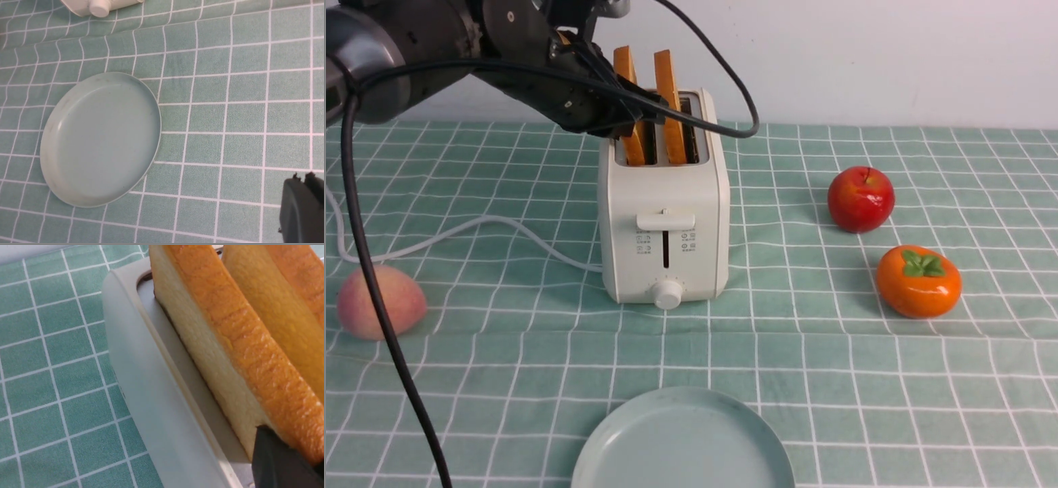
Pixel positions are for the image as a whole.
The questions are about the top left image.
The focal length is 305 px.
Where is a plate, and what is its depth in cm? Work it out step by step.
Position in the image: (101, 138)
Endpoints: (69, 204), (132, 76)
Size in the image = √((132 - 69)² + (204 - 76)²) = 143 px
Actual size ≈ 19.8 cm
Distance = focal length × actual size / size in the image = 305 × 19.8 / 143 = 42.2 cm
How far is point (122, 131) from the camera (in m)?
0.433
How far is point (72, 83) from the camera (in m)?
0.502
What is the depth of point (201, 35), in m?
0.432
